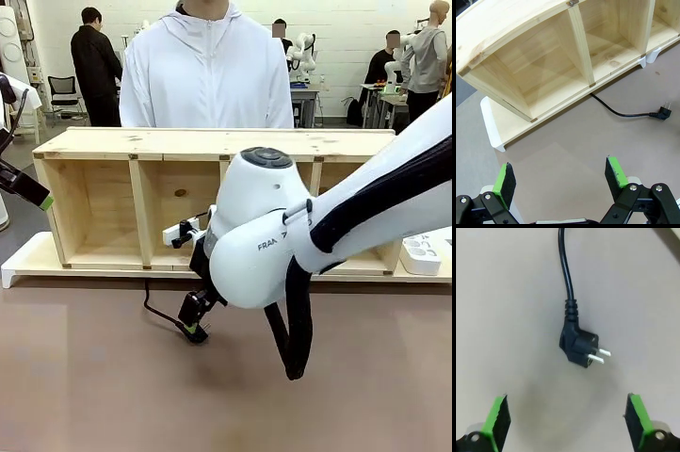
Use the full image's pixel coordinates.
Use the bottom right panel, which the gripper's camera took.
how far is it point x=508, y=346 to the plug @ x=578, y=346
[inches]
3.3
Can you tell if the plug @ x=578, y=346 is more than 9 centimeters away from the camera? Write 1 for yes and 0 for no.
1
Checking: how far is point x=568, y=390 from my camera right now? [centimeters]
24.2
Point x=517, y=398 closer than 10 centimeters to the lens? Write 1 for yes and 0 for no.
0
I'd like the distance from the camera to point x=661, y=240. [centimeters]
24.0
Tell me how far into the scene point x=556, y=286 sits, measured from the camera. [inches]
9.5
